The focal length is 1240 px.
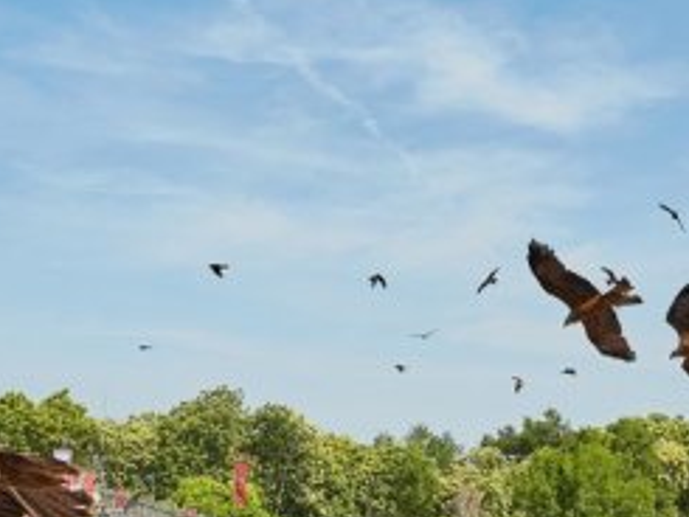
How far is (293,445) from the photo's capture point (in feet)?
235

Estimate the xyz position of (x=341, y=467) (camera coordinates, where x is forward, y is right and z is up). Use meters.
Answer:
(69.51, -0.19, -11.96)

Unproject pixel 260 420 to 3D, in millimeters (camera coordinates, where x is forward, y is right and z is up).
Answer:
(73099, -5063, -9719)

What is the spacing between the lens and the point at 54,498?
394 cm

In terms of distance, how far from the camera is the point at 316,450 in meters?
70.7

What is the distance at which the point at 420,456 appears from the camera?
6191cm

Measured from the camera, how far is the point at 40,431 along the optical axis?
76.0 meters

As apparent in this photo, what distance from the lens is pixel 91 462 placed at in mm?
76038

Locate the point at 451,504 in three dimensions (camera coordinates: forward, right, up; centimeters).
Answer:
(5874, 510, -1186)

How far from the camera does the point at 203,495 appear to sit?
61875mm

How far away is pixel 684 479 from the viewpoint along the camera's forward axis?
2325 inches

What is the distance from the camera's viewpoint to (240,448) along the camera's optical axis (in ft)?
243
